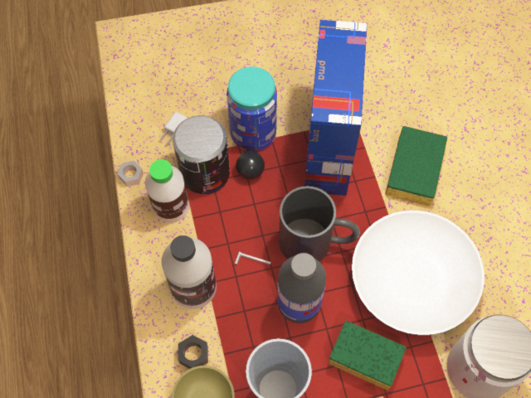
which one closer to camera, the sponge at (416, 166) or the bottle at (189, 272)?
bottle

2000 mm — is the spot at pixel (310, 166) closer than that to the camera?
Yes

Report the depth value at the spot at pixel (432, 165). In millimeters, please. A rough figure will do.
1103

What's the z-distance of the spot at pixel (348, 387) from the camera? In millimeters, please. A rough figure will do.
998

